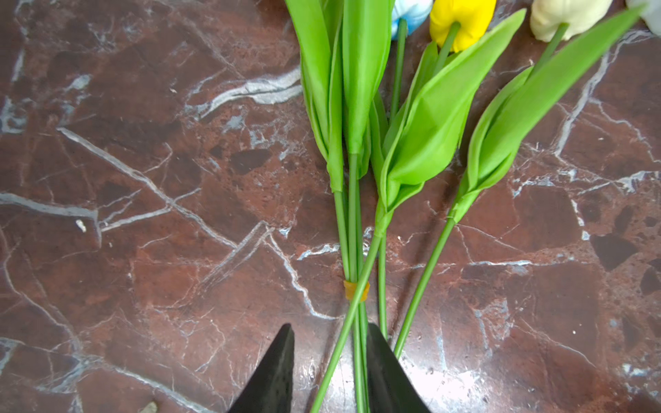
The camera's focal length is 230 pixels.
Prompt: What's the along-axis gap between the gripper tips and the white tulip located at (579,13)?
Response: Approximately 10.9 cm.

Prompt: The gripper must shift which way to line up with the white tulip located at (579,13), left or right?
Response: Right for the white tulip located at (579,13).

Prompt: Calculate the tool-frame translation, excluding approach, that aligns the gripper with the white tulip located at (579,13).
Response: Move 15.2 cm to the right and 12.2 cm up.

